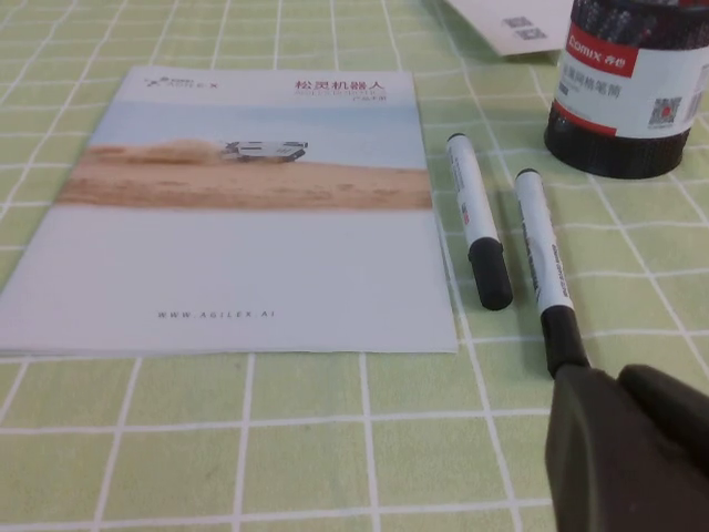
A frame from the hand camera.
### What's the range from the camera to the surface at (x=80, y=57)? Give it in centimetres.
The surface at (x=80, y=57) sits about 53.3 centimetres away.

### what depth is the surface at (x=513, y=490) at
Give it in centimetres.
I'd estimate 24.0 centimetres.

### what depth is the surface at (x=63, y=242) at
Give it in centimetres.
34.9 centimetres or so.

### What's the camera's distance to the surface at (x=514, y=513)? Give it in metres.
I'd say 0.234 metres.

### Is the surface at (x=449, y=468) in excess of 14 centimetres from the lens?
Yep

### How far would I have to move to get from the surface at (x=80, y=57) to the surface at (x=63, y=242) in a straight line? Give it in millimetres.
Straight line: 249 millimetres.

